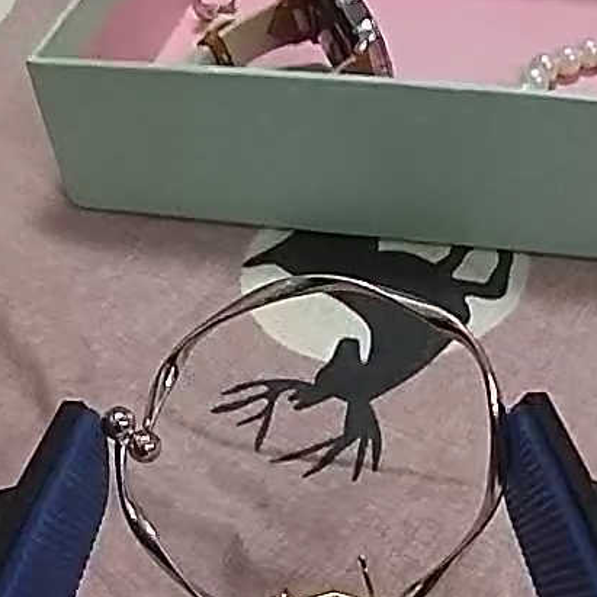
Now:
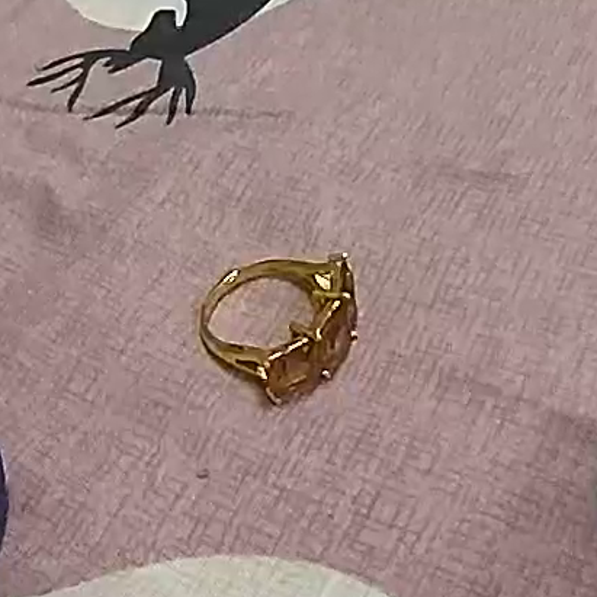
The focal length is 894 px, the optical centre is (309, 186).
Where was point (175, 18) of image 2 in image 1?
[359, 349]
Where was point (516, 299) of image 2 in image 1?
out of view
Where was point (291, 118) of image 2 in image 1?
[473, 485]
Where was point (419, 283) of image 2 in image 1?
out of view
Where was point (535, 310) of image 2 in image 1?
out of view
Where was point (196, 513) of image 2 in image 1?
out of view
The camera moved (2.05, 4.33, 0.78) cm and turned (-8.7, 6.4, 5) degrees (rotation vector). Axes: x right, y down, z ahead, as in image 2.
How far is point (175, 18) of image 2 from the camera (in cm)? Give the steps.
Match in image 1: (359, 349)
Lens distortion: small
Without the rotation = (359, 349) rotated by (8.7, -6.4, -5) degrees = (267, 211)
Shift in y = 211 - 18 = 193 px
Pixels from centre = 211 - 186 = 25 px
Depth = (focal length · move down - pixels from centre · move ahead) / shift = (894 · 4.33 - 25 · 0.78) / 193 = (3871.02 - 19.5) / 193 = 3851.52 / 193 = 20.0 cm
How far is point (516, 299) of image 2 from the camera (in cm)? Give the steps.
Match in image 1: out of view, so can't triangulate
Depth ≈ 13.8 cm
